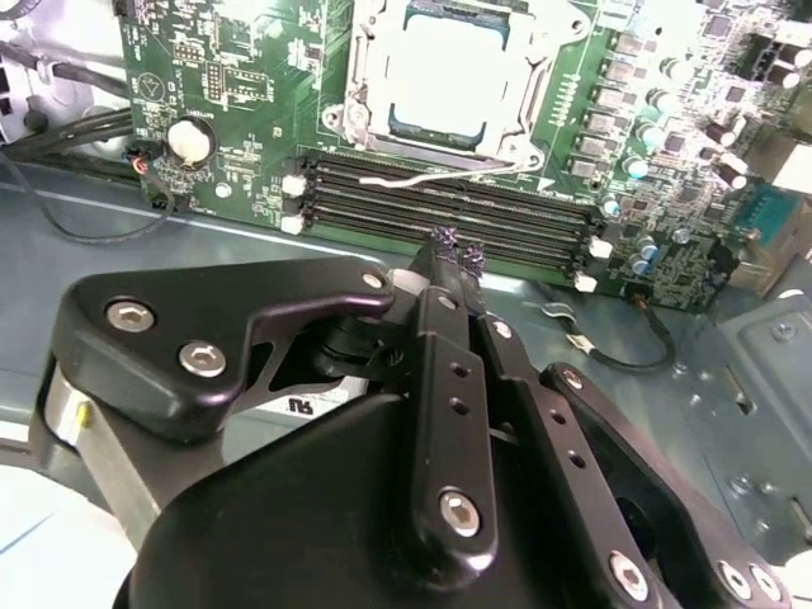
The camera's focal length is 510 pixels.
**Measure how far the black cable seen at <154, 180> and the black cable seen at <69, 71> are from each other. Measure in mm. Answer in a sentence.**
Taking depth into account, the black cable seen at <154, 180> and the black cable seen at <69, 71> are 71mm apart.

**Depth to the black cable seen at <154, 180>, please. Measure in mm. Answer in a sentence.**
The picture puts the black cable seen at <154, 180> at a depth of 237mm.

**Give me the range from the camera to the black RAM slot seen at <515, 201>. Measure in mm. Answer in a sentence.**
The depth of the black RAM slot seen at <515, 201> is 240mm.

